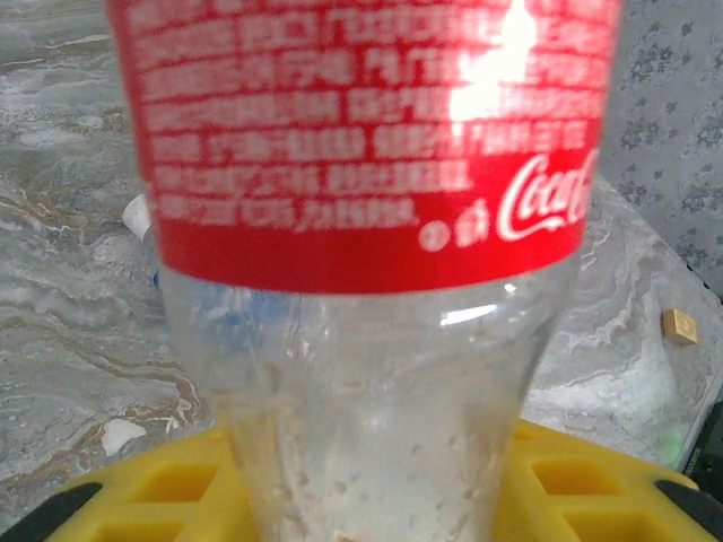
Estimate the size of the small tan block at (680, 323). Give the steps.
Actual size: about 3.5 cm
Endpoints: (680, 311), (680, 343)
Apparent size = 343 - 311 = 32 px
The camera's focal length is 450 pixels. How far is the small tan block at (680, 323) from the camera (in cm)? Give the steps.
Depth = focal length * actual size / apparent size = 450 * 3.5 / 32 = 49.2 cm
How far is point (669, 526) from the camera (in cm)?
5.3
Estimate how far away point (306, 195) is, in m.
0.05
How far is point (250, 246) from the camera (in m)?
0.06
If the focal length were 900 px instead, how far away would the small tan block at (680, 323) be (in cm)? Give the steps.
Depth = focal length * actual size / apparent size = 900 * 3.5 / 32 = 98.4 cm
